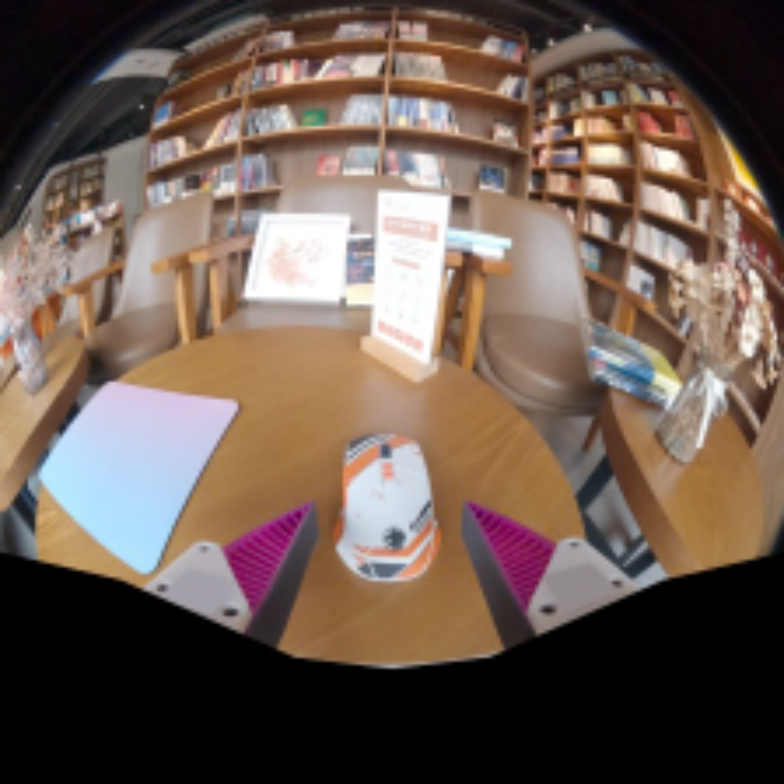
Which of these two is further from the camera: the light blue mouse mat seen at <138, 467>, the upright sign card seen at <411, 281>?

The upright sign card

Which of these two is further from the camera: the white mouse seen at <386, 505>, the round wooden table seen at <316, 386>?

The round wooden table

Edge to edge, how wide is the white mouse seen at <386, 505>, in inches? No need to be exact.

2 in

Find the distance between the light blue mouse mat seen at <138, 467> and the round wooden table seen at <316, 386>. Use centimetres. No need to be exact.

22 cm

